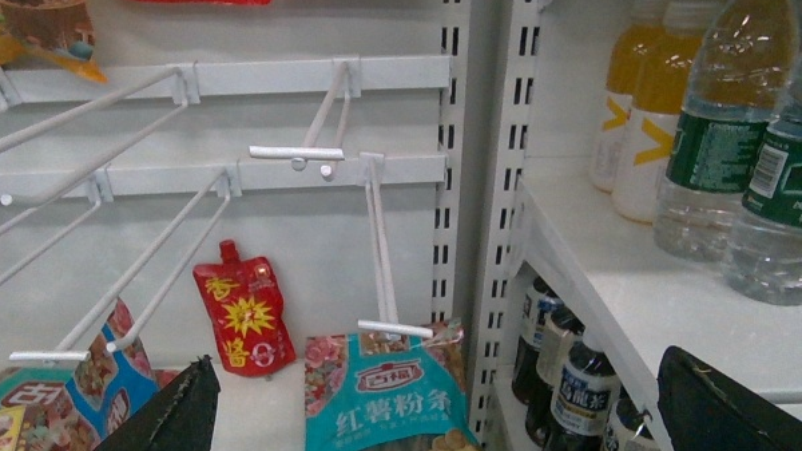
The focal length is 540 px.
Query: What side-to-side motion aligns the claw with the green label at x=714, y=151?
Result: right by 0.234 m
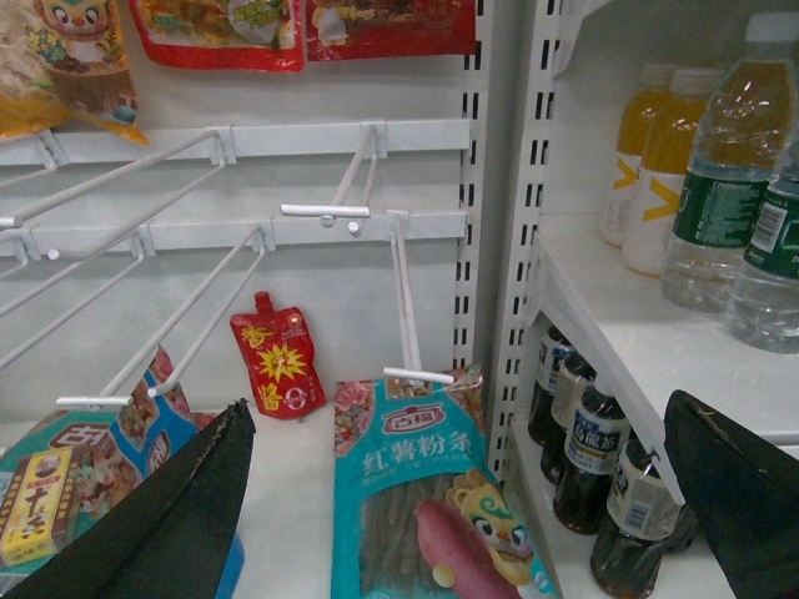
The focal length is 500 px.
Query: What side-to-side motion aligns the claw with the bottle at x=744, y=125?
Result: right by 0.236 m
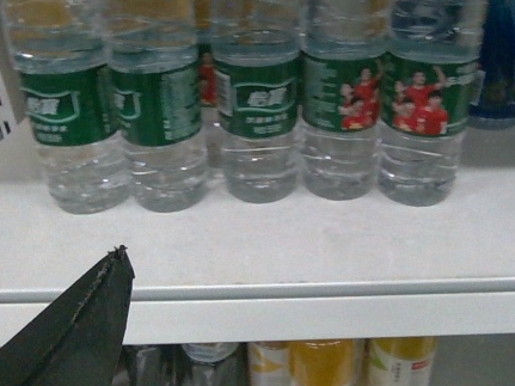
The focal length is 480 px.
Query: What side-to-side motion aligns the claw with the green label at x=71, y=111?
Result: left by 0.152 m
